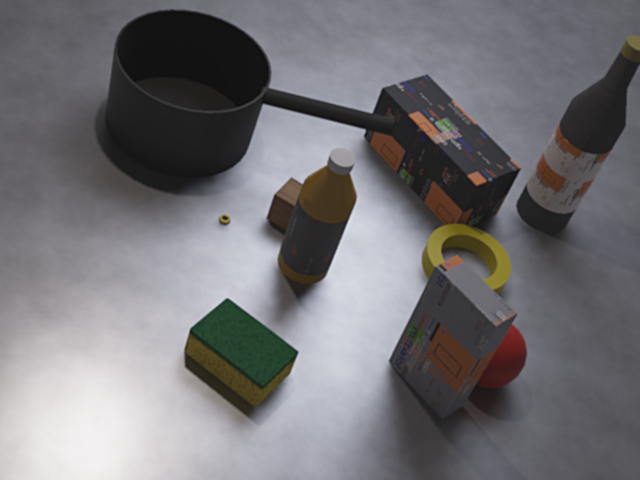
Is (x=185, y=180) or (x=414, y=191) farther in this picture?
(x=414, y=191)

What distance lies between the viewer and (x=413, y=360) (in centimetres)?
133.7

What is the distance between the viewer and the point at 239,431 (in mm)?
1255

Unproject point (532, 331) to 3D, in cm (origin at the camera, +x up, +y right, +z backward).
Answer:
(-11.5, 26.6, -146.7)

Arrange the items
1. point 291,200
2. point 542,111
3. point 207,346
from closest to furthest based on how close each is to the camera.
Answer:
point 207,346 → point 291,200 → point 542,111

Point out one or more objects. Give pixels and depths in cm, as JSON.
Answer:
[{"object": "box", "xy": [451, 336], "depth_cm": 127.4}]

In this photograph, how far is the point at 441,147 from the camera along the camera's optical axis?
1.520 meters

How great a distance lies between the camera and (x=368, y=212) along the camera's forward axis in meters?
1.537

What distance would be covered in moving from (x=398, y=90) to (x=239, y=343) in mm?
473

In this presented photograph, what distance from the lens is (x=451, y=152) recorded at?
151.8 cm

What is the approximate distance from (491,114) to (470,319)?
0.585m

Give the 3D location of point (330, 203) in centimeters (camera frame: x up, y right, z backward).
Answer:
(4.1, 1.2, -133.0)

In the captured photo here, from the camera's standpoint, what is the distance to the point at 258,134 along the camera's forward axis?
1.585 meters

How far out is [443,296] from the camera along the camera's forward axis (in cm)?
126.0

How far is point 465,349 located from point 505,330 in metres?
0.048

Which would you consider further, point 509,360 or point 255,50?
point 255,50

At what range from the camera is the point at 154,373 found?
1277 millimetres

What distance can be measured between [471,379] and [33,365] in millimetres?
476
